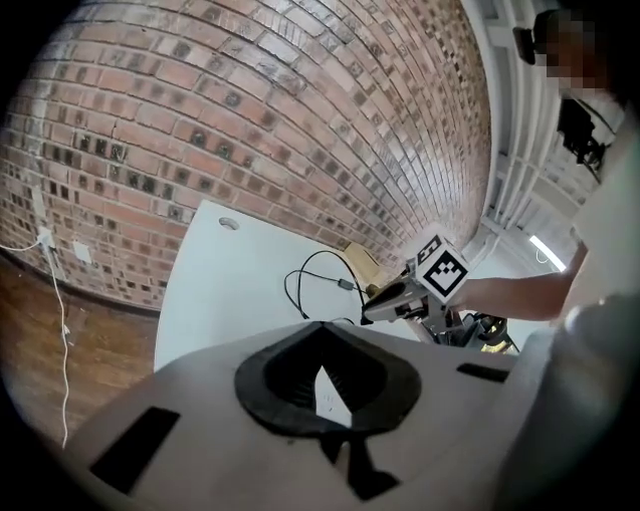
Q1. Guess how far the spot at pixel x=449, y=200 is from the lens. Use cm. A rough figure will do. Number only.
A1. 98

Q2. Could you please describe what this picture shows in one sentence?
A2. A wide-angle view from a gripper-mounted camera shows a person's arm reaching over a white table, with a handheld device bearing a cube of black-and-white markers, a black cable on the tabletop, and a brick wall behind.

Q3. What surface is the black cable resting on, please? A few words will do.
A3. A white tabletop

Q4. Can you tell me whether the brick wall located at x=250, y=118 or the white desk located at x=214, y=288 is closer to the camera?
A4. white desk

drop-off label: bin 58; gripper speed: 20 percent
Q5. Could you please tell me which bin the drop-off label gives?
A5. Bin 58

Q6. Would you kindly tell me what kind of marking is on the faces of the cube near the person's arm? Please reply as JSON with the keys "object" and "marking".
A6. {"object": "cube", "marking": "black-and-white square fiducial pattern"}

